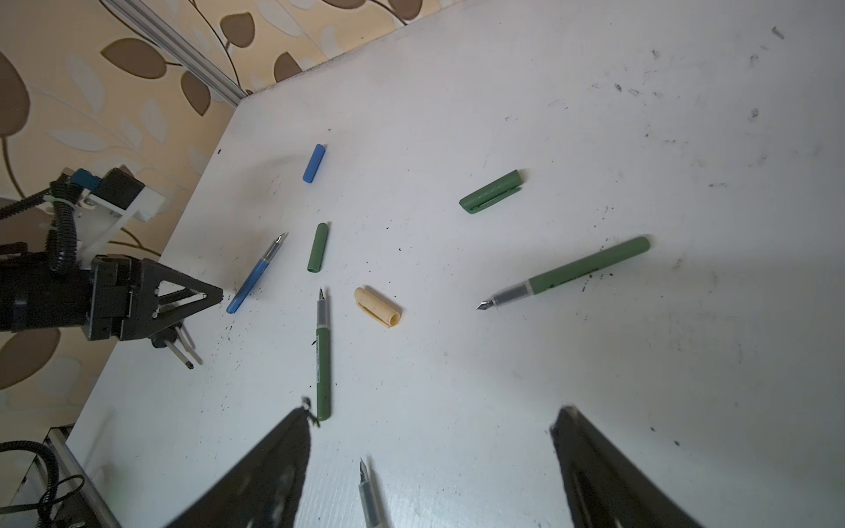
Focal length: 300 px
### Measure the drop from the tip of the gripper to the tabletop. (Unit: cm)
13.1

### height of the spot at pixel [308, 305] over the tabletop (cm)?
0.0

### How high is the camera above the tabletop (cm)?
22.5

